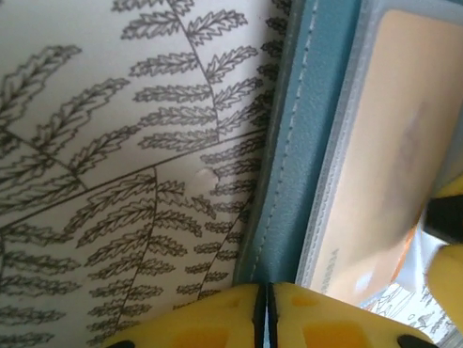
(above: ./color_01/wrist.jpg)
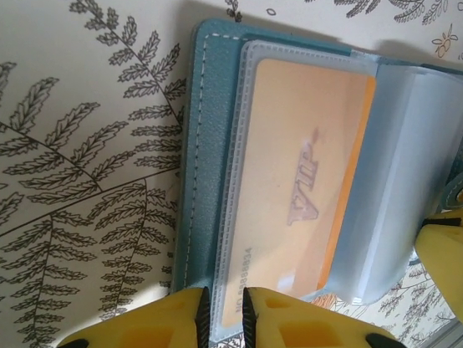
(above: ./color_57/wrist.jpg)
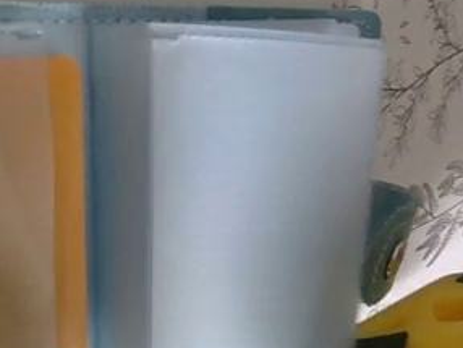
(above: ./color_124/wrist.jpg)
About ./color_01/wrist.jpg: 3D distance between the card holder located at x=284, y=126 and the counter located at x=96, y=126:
3.4 cm
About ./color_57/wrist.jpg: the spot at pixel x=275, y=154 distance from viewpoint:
10.0 cm
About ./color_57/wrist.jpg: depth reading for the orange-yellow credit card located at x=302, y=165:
10.8 cm
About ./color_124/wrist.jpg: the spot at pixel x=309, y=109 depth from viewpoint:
11.0 cm
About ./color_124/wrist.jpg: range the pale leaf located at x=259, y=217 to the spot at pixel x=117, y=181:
2.5 cm
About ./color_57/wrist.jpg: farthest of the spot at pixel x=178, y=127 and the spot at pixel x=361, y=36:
the spot at pixel x=361, y=36
